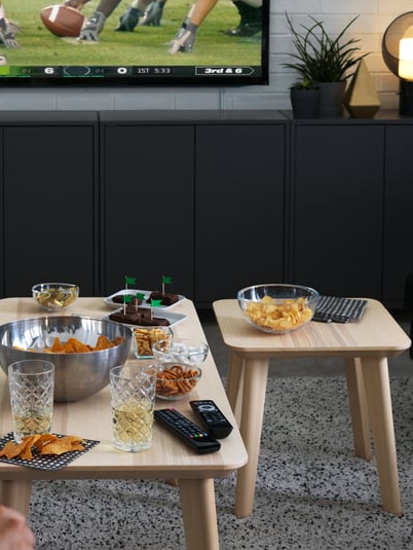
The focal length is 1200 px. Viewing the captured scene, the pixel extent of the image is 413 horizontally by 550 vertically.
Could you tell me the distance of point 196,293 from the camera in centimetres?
527

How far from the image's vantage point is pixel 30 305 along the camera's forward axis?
3512 mm

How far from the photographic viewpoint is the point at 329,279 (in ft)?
17.3

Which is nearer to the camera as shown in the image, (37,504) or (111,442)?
(111,442)

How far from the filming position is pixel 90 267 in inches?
206

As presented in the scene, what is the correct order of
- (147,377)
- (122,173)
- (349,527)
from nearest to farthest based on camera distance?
(147,377) → (349,527) → (122,173)

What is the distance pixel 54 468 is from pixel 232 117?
317 cm

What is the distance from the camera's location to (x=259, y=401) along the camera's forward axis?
320 cm

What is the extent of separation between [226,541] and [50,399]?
84cm

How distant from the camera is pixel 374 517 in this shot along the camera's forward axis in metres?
3.22

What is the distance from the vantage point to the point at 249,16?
5.47 meters

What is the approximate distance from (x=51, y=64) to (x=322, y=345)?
9.11 feet

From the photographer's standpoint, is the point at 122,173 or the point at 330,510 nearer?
the point at 330,510

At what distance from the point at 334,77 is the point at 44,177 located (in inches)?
53.5

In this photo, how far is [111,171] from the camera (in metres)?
5.18

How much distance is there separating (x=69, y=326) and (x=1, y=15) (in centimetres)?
282

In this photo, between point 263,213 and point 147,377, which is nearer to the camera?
point 147,377

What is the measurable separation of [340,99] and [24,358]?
9.75ft

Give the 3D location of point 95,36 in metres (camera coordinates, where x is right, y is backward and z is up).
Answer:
(-0.51, -5.46, 1.08)

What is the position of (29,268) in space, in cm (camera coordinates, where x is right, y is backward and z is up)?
(-77, -521, 3)

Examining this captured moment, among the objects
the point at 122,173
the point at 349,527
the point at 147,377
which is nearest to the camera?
the point at 147,377

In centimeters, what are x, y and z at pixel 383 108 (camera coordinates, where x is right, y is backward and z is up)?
(84, -568, 79)

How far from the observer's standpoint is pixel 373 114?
5.32 metres
